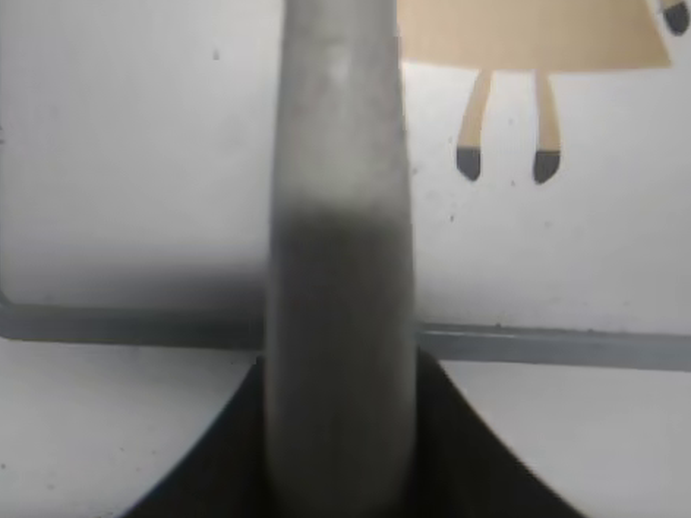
Tell me the distance between the surface at (245, 294) and the surface at (458, 411). (Unit: centimeters) Return JSON. -> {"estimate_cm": 6.8}
farther from camera: the surface at (104, 224) than the surface at (458, 411)? Return JSON. -> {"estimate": true}
Give me the depth of the surface at (31, 223). (Unit: centimeters) Return JSON. -> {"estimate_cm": 15.6}
How far away from the viewer does the surface at (463, 43) sit? (Unit: centimeters) Return JSON. -> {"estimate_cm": 14.8}
How far does the camera sit from the surface at (526, 306)? (Unit: centimeters) Return JSON. -> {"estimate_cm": 15.2}
Compute the depth of the surface at (245, 294) in camera coordinates. (Unit: centimeters) Return JSON. -> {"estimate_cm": 15.6}
